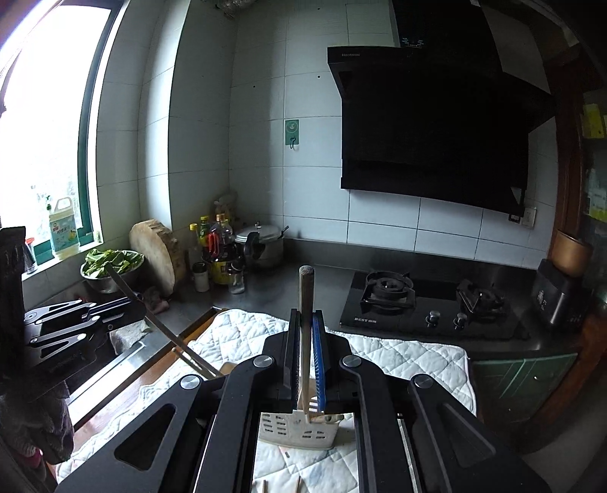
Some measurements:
Q: Looking at this photo, what's the depth of the gas hob at (429, 303)? A rough figure will do.
A: 80 cm
Q: Depth comparison between the surface at (203, 125) and the holder at (295, 430): which is farther?
A: the surface at (203, 125)
Q: What's the z-distance of the surface at (398, 162) from the camera? A rough figure will do.
A: 84 cm
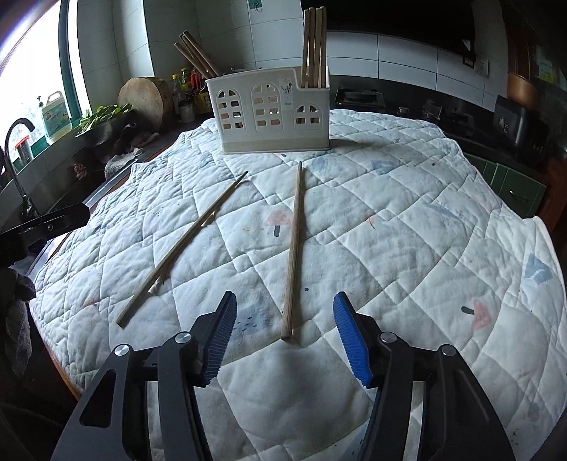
Q: Looking at this photo, what's the depth of the quilted cloth at (407, 231)? A rough figure will do.
A: 19 cm
Q: Depth comparison between the surface at (222, 403) and the surface at (226, 224): which is farther?
A: the surface at (226, 224)
Q: What's the z-distance of the surface at (424, 259) from the camera? A rough figure will do.
A: 16 cm
